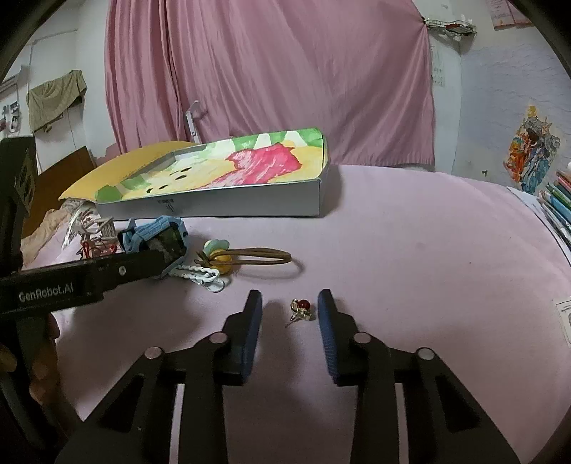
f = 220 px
range to the surface at (395, 97) ... 94.2 cm.
depth excess of the surface at (216, 103) over the surface at (431, 268) ... 106.8 cm.
lens-to-surface at (456, 174) distance ... 107.6 cm.
